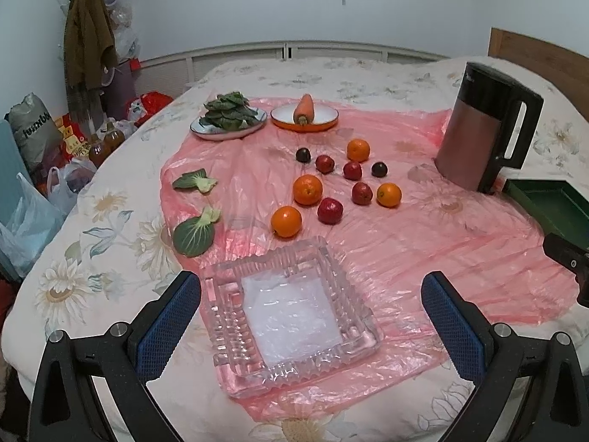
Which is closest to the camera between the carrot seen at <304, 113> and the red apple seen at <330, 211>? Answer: The red apple is in front.
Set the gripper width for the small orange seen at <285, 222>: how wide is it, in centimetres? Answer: roughly 3.9 centimetres
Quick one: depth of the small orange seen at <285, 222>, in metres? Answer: 0.326 metres.
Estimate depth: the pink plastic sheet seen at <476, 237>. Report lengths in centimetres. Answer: Roughly 31.4 centimetres.
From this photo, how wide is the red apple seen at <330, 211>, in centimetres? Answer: Maybe 3.4 centimetres.
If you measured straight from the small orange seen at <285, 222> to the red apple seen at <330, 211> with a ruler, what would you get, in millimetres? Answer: I'd say 62 millimetres.
